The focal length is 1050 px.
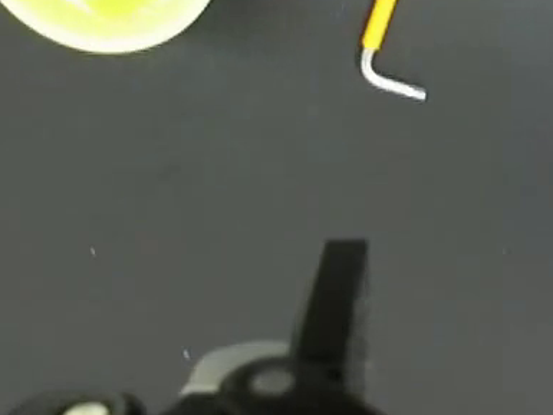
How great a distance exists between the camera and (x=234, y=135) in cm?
50.6

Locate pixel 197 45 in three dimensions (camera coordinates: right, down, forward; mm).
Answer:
(-34, -74, 486)

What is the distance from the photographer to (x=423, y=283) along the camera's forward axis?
0.535 meters

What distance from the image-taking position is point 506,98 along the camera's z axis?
48.2 centimetres

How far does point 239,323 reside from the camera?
558mm

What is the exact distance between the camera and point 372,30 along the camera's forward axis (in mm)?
468

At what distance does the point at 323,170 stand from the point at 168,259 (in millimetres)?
92

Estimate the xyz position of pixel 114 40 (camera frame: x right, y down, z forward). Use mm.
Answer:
(-56, -59, 386)

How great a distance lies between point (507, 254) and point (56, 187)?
8.72 inches

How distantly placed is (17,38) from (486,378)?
0.947 feet

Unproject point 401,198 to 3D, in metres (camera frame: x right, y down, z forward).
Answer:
(0.061, -0.004, 0.514)

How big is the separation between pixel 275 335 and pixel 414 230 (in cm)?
9.5

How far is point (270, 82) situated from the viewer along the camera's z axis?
1.610 feet

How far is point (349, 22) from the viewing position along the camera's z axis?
1.550ft

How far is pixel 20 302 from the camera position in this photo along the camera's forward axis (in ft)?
1.850

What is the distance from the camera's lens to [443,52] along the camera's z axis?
0.474m

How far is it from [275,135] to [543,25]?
0.136 metres
